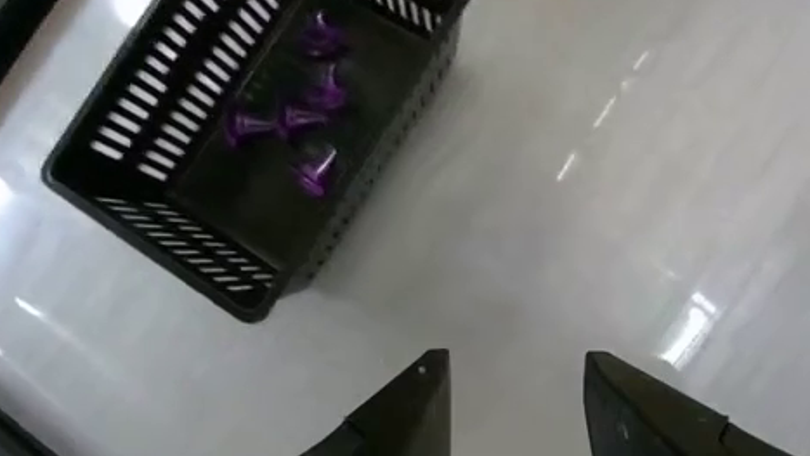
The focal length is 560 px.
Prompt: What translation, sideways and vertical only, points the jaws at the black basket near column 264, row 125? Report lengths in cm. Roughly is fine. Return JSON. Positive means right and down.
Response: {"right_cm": -11, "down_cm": -3}

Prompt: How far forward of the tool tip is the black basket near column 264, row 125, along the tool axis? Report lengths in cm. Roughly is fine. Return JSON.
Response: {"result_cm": 17}

